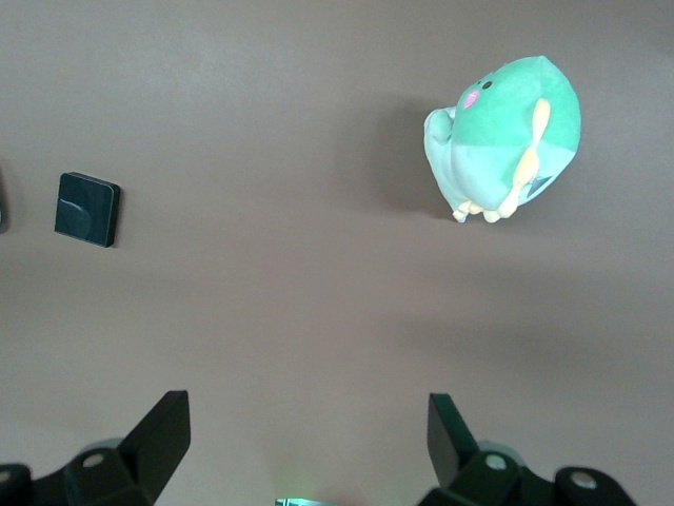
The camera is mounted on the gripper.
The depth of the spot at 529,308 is 535 mm.
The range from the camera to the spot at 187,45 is 483 mm.
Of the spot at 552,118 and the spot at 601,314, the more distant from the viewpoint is the spot at 601,314.
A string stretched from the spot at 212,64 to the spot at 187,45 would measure 36 mm.
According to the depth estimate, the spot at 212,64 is 487 mm from the camera.
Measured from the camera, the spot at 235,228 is 534 mm away.
